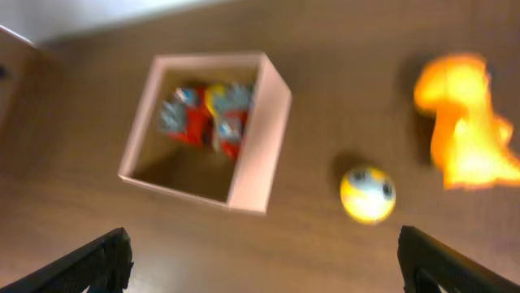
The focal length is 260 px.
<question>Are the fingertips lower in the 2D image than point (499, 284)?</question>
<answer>no</answer>
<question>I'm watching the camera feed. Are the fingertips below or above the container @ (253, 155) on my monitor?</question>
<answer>below</answer>
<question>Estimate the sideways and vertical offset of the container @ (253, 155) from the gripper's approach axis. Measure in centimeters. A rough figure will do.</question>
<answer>1 left, 7 down</answer>
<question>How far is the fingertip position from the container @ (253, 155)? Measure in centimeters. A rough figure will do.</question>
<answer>23</answer>
